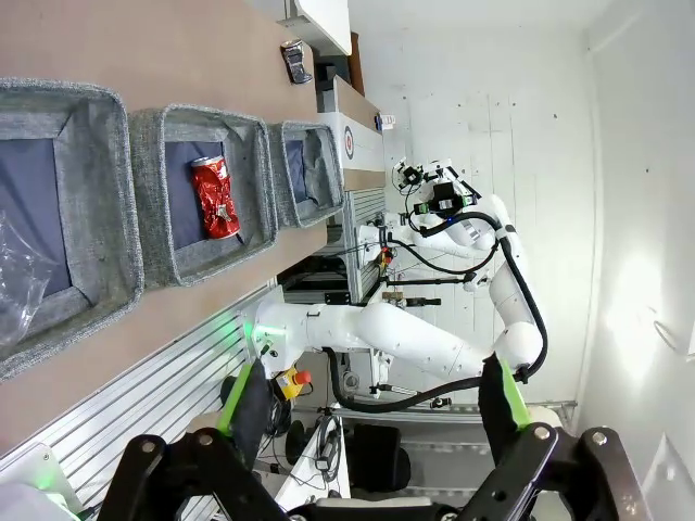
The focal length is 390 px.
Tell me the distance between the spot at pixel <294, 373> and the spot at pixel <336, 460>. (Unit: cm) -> 39.9 cm.
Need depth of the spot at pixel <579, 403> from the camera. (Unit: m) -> 3.614 m.
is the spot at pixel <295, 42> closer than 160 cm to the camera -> Yes.
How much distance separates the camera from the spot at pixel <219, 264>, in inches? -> 21.3 in.
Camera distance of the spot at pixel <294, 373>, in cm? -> 110.6 cm.
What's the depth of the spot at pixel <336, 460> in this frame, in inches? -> 49.0 in.
